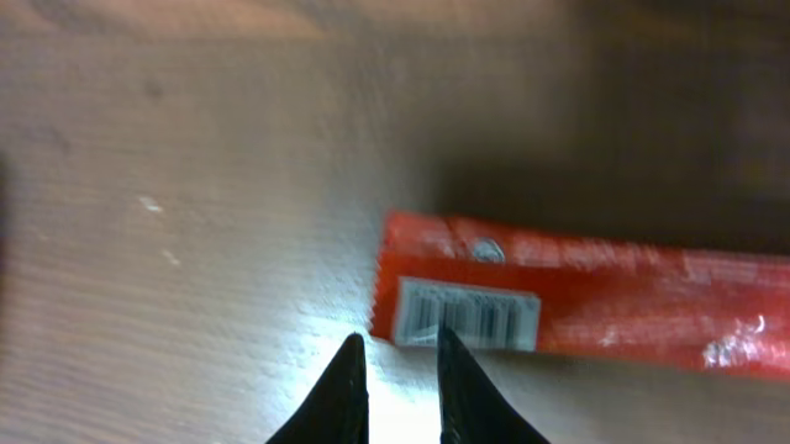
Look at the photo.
Prompt: Tell me if the tool tip is pointed at the red packet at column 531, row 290 with no more than 0.024 m of miss.
Response: No

